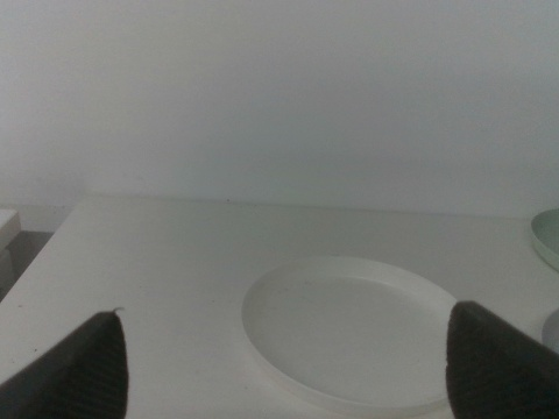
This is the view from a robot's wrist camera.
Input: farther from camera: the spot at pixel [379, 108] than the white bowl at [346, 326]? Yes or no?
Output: Yes.
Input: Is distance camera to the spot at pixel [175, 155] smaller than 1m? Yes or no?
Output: Yes.
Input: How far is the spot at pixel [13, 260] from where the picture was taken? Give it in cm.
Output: Roughly 59.2cm from the viewpoint.
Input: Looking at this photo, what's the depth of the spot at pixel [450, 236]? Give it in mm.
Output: Estimated at 612mm.
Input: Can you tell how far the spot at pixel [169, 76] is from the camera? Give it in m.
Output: Close to 0.589m.
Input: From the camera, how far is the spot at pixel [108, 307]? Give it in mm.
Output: Its depth is about 443mm.
